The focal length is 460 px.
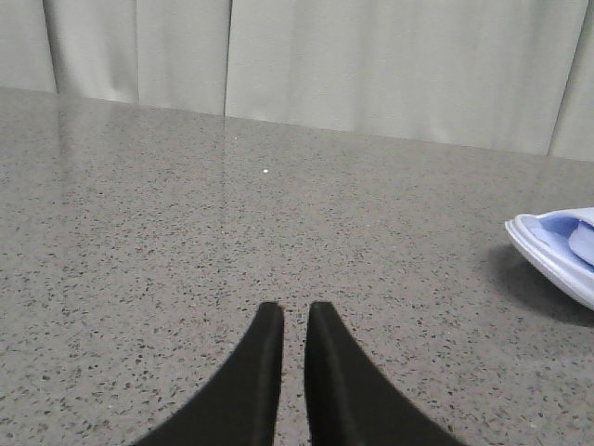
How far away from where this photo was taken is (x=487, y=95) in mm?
601

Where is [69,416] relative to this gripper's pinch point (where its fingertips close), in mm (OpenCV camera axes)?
(-90, 51, 67)

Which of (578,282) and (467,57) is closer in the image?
(578,282)

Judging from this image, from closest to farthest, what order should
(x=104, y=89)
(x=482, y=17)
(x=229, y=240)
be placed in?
(x=229, y=240) < (x=482, y=17) < (x=104, y=89)

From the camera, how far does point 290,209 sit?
38.2cm

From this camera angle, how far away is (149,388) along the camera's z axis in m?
0.200

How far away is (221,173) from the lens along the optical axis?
0.441 metres

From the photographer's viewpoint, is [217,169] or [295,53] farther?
[295,53]

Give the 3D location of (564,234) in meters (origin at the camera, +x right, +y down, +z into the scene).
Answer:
(0.180, 0.020, 0.312)

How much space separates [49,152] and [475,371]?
413 millimetres

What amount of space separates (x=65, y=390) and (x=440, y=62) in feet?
1.820

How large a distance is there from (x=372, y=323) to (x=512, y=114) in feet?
1.534

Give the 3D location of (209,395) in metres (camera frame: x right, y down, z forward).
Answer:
(-0.014, 0.030, 0.072)

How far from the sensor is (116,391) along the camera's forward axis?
0.645ft

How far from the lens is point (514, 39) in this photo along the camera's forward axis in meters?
0.572

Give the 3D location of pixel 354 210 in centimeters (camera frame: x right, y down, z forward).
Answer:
(4.9, 0.5, 39.3)

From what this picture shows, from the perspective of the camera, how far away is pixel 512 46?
1.888ft

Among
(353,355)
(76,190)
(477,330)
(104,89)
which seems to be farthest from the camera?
(104,89)

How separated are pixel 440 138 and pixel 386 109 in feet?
0.279

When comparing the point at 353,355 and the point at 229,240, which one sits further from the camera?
the point at 229,240

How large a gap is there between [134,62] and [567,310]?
57.8cm

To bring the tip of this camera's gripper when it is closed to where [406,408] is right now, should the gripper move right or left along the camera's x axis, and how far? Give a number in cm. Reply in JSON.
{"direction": "right", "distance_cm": 1.7}

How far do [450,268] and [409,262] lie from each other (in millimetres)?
28

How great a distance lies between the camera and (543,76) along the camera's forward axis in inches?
22.99

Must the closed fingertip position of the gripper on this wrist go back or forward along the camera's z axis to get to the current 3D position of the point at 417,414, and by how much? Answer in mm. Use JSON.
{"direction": "back", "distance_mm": 47}

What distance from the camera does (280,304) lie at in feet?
0.861

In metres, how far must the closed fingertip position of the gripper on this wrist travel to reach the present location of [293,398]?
0.100
